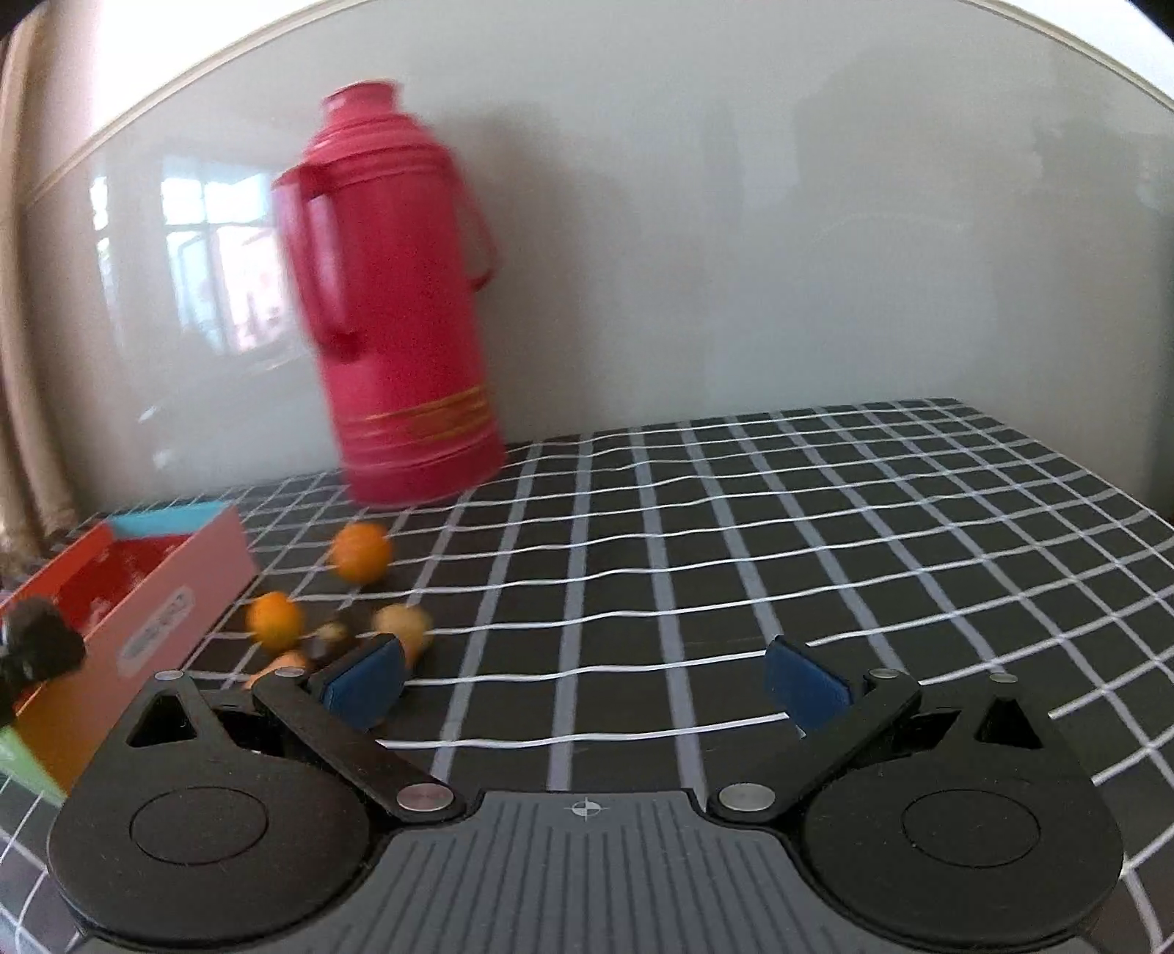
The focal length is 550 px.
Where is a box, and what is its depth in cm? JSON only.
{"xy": [144, 584], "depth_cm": 23.1}
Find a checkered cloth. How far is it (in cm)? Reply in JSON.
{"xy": [605, 594], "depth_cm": 28.4}
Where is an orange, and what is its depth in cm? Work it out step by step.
Position in the image: (360, 551)
Edge pixels: (360, 522), (360, 585)
Span in the image = 585 − 522 = 63 px
Actual span ≈ 3.8 cm
Depth = focal length × actual span / span in the image = 550 × 3.8 / 63 = 33.2 cm
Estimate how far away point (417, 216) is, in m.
0.359
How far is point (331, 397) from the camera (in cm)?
41.9
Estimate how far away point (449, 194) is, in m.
0.379
